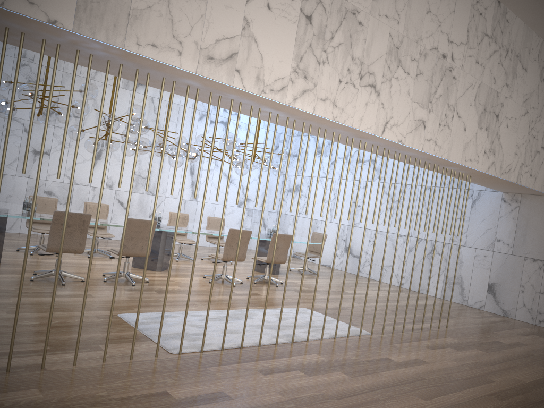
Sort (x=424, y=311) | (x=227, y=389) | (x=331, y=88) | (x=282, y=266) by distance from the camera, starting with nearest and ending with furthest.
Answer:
(x=227, y=389) < (x=331, y=88) < (x=424, y=311) < (x=282, y=266)

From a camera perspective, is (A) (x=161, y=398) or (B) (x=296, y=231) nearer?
(A) (x=161, y=398)

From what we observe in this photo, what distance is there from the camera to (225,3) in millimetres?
4020

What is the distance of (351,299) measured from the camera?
28.6ft

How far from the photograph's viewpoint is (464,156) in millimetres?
6756

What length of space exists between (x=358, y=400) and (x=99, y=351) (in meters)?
2.29

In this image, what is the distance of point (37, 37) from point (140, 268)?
547 centimetres

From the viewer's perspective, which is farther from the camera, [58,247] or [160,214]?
[160,214]

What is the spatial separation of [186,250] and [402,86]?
780 centimetres

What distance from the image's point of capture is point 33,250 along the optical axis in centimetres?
823

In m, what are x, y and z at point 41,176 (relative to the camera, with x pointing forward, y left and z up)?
(10.63, 5.19, 0.63)

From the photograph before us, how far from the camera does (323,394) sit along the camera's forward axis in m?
3.98

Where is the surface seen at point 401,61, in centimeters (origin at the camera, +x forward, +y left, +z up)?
(562, -154, 170)

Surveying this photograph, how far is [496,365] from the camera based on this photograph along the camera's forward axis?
5763 mm

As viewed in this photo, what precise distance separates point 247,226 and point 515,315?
7.72 m

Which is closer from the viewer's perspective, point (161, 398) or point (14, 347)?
point (161, 398)

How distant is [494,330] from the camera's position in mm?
7874

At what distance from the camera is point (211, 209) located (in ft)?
44.6

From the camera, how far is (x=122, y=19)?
348 cm

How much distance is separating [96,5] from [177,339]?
3148mm

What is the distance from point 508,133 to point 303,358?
5.17 metres

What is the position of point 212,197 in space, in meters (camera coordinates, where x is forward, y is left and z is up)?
(13.56, 1.71, 0.19)

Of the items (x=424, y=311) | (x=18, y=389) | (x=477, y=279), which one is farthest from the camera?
(x=477, y=279)
